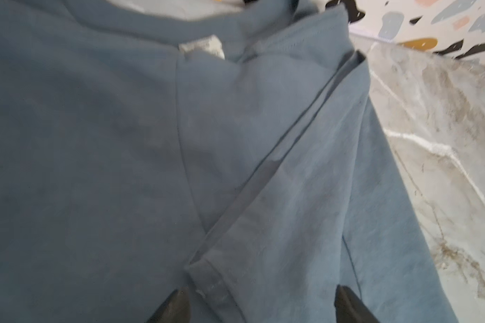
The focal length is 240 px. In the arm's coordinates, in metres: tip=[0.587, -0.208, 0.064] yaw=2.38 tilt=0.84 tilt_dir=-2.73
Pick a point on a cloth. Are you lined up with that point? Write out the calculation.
Cloth: at (137, 170)
Where the gripper would land, going straight down: (229, 286)
Offset right in the picture: about -0.054 m
Offset up in the picture: about 0.058 m
Picture right, in the arm's axes = (cos(yaw), sin(yaw)) = (cos(2.38), sin(2.38)) = (-0.724, 0.690)
Picture up, in the arm's axes = (-sin(yaw), cos(yaw)) = (-0.690, -0.724)
Move = offset right * picture right + offset up * picture up = -0.054 * (-0.724, 0.690) + 0.058 * (-0.690, -0.724) = (-0.001, -0.079) m
Target = tip + move = (0.587, -0.208) + (-0.001, -0.079) = (0.586, -0.287) m
Length of the move = sqrt((-0.001)^2 + (-0.079)^2) = 0.079 m
Lined up (within 0.02 m)? 0.079 >= 0.02, so no
